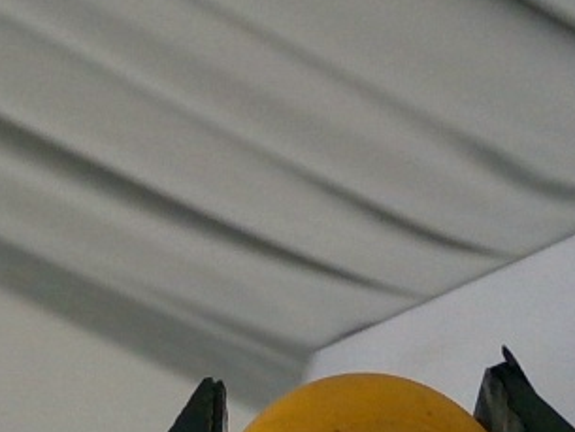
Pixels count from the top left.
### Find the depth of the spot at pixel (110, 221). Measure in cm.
69.1 cm

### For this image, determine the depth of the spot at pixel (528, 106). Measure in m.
0.423 m

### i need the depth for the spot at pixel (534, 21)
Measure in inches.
14.7 in

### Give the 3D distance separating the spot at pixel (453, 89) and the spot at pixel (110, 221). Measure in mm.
380 mm

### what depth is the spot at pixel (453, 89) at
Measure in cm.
42.2 cm

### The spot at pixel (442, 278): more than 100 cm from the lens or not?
no

